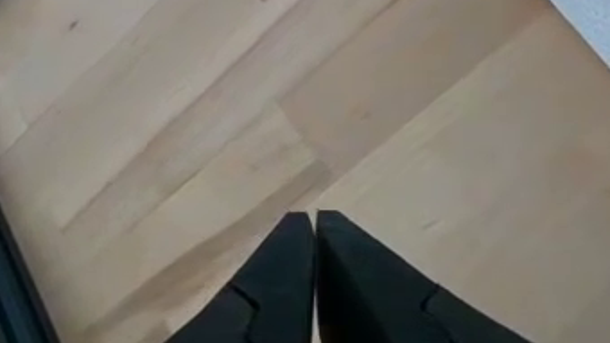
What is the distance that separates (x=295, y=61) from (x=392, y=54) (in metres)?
0.045

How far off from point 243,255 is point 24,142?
156 mm

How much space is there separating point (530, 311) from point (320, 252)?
0.163 m

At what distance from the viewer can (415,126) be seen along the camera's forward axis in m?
0.251

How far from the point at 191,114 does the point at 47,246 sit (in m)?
0.108

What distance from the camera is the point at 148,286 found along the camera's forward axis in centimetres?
27.9

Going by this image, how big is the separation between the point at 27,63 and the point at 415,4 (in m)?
0.228

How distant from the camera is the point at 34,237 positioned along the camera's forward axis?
0.307 metres

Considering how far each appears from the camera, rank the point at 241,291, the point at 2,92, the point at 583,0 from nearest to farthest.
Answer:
the point at 241,291
the point at 583,0
the point at 2,92

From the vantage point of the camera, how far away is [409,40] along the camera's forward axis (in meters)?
0.258

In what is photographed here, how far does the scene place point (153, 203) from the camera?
11.25 inches

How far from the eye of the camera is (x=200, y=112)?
286mm

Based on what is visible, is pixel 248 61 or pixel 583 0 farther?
pixel 248 61

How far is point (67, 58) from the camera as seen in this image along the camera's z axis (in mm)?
321

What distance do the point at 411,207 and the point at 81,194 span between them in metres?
0.172

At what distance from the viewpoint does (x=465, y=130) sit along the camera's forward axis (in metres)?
0.244

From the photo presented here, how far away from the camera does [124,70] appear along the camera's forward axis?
306mm

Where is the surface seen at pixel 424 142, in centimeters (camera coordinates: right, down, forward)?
(4.9, -1.2, 24.9)

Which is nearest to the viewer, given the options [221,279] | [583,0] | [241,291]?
[241,291]

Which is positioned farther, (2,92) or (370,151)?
(2,92)

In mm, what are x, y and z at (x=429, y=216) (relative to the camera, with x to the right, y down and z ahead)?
(49, 18, 243)

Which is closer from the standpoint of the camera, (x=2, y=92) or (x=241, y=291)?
(x=241, y=291)

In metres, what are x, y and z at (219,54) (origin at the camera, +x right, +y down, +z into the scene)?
(-0.044, -0.059, 0.289)
